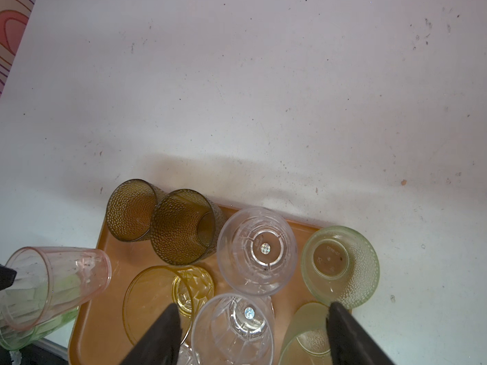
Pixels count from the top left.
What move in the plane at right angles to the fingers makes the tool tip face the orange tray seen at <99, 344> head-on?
left by 8.8in; down by 10.6in
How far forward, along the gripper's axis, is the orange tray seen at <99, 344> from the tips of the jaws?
5.9in
